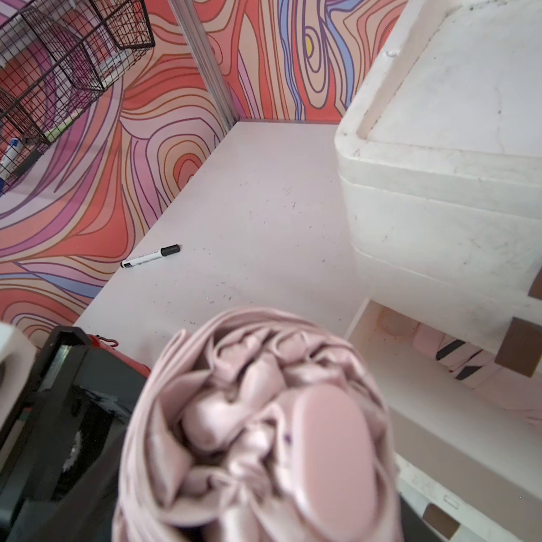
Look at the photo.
How far is the bottom drawer at (473,422) from my fingertips? Use a full sentence.
Answer: The gap between the jaw tips and the bottom drawer at (473,422) is about 31.9cm.
